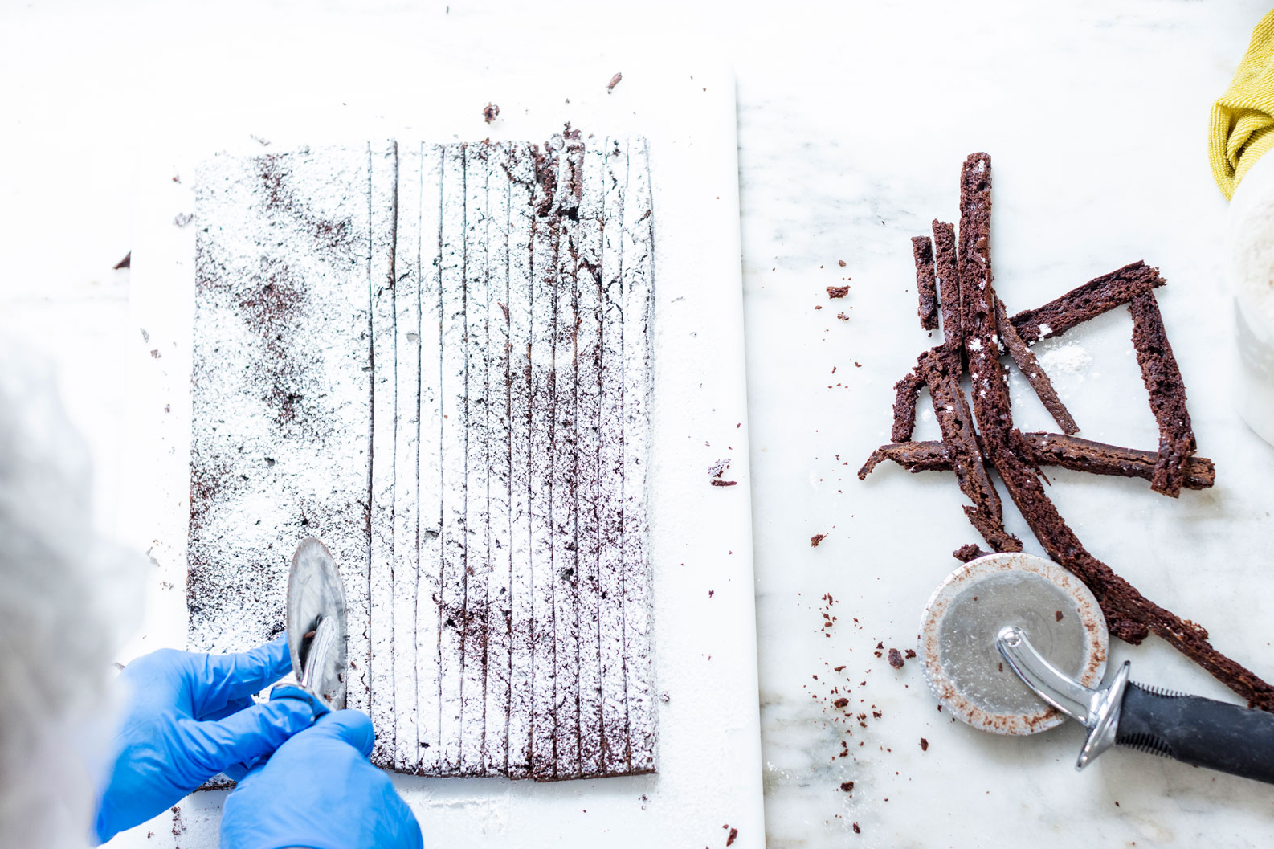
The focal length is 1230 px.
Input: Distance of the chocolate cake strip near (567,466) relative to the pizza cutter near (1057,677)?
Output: 262 millimeters.
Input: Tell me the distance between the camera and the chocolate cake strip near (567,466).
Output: 622 millimeters.
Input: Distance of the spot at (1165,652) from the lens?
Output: 623 millimeters.
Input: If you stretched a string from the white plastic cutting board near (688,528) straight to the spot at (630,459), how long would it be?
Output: 46 millimeters.
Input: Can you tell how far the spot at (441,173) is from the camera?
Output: 640 millimeters.
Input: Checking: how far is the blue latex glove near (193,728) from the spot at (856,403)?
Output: 362 millimeters.
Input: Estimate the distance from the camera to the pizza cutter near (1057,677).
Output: 592 millimeters.
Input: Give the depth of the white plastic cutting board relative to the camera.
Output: 626 millimeters.
